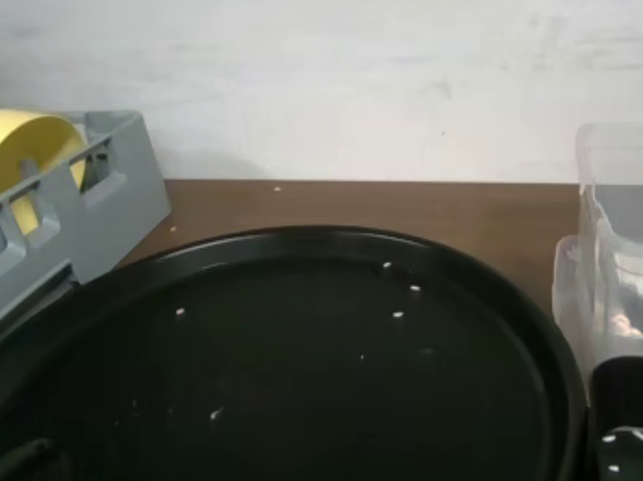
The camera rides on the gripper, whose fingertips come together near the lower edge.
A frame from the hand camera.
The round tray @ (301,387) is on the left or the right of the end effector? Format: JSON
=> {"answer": "left"}
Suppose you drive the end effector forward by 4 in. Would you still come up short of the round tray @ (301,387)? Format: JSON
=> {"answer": true}
